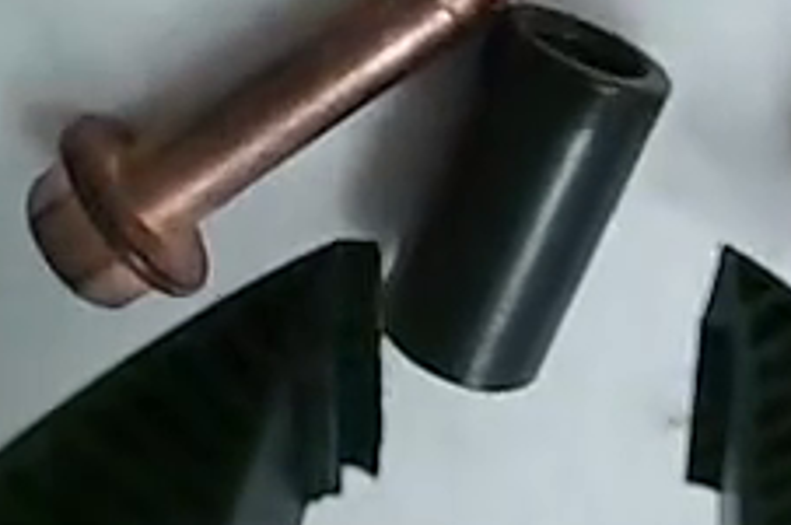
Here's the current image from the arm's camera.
Before I go further, how long is the black sleeve?
Options: 0.9 in | 1.4 in
Answer: 1.4 in
How far off is the black sleeve from whoever took this picture?
Options: 2.9 in | 5.6 in | 20.4 in | 10.7 in
Answer: 5.6 in
From this photo, how wide is the black sleeve?
Answer: 0.6 in
Estimate the distance that separates the black sleeve at (526, 187) and the bolts at (341, 61).
Options: 1.7 in | 3.4 in | 0.8 in | 7.1 in
Answer: 0.8 in
